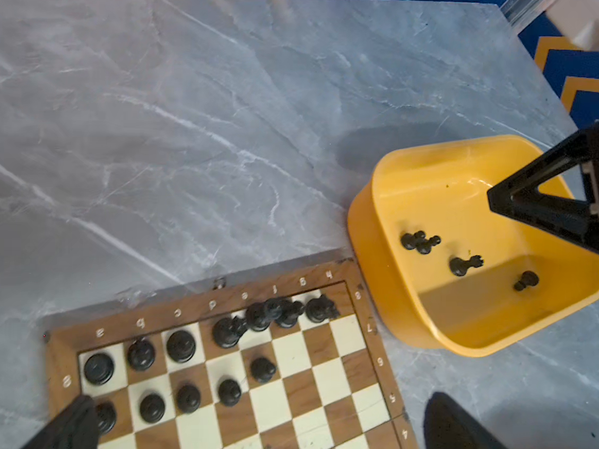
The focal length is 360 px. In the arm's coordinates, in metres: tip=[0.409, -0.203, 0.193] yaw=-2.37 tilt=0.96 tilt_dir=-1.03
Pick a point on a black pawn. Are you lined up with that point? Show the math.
Black pawn: pixel (154, 406)
Going straight down, the gripper lands at: (184, 406)
Error right in the image ≈ -0.019 m
Error up in the image ≈ 0.000 m
Image right, in the arm's axes = (cos(yaw), sin(yaw)) = (cos(-2.37), sin(-2.37)) = (-0.717, -0.697)
Image up, in the arm's axes = (-sin(yaw), cos(yaw)) = (0.697, -0.717)
Move = error right × image right + error up × image up = -0.019 × (-0.717, -0.697) + 0.000 × (0.697, -0.717) = (0.014, 0.013) m
Target = tip + move = (0.409, -0.203) + (0.014, 0.013) = (0.423, -0.190) m
Length of the move = √(0.014² + 0.013²) = 0.019 m
Lined up (within 0.02 m)? 0.019 < 0.02, so yes
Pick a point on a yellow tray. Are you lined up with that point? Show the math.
Yellow tray: pixel (468, 315)
Going straight down, the gripper lands at: (184, 406)
Error right in the image ≈ 0.268 m
Error up in the image ≈ 0.071 m
Image right, in the arm's axes = (cos(yaw), sin(yaw)) = (cos(-2.37), sin(-2.37)) = (-0.717, -0.697)
Image up, in the arm's axes = (-sin(yaw), cos(yaw)) = (0.697, -0.717)
Move = error right × image right + error up × image up = 0.268 × (-0.717, -0.697) + 0.071 × (0.697, -0.717) = (-0.143, -0.238) m
Target = tip + move = (0.409, -0.203) + (-0.143, -0.238) = (0.266, -0.441) m
Length of the move = √((-0.143)² + (-0.238)²) = 0.278 m
Lined up (within 0.02 m)? 0.278 ≥ 0.02, so no
